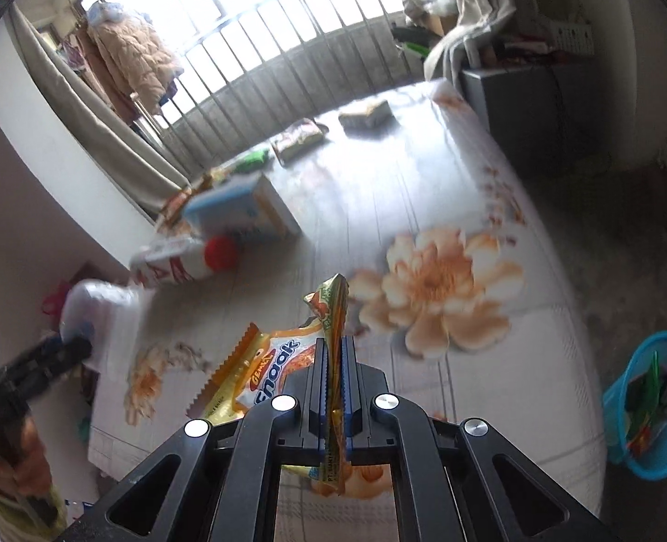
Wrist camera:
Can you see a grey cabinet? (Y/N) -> Y
